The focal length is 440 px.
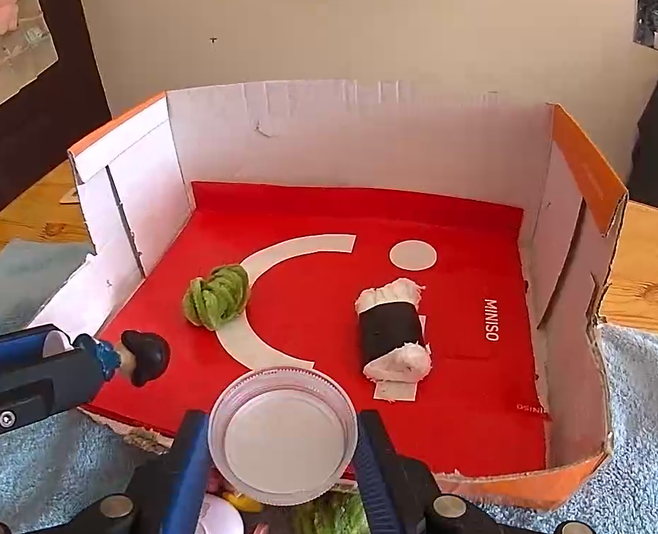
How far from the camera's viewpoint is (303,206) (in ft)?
1.112

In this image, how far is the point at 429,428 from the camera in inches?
7.51

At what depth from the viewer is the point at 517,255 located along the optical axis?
0.292 metres

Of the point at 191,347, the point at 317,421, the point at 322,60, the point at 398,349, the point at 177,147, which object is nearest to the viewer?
the point at 317,421

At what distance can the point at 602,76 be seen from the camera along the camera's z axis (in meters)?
0.949

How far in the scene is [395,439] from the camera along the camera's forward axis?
0.188m

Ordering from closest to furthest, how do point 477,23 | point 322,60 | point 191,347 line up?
1. point 191,347
2. point 477,23
3. point 322,60

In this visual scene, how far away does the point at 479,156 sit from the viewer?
28.1cm

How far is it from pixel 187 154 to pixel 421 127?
179mm

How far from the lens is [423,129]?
28.5 centimetres

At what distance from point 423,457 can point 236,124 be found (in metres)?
0.260

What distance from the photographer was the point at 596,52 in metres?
0.916

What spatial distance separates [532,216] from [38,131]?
1514mm

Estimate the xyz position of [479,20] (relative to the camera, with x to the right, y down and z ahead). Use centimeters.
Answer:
(41.3, -65.9, 98.6)

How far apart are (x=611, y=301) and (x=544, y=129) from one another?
129 millimetres

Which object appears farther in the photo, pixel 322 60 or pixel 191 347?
pixel 322 60

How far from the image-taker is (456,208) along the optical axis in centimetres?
30.8

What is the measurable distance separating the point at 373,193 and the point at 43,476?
0.933 ft

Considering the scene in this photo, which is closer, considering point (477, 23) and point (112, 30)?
point (477, 23)

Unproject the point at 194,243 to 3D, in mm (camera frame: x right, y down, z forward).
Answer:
(-102, -19, 325)

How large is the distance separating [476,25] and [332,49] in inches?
16.42

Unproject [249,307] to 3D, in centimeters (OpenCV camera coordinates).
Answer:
(-4.9, 2.5, 26.6)

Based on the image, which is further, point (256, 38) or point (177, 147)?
point (256, 38)
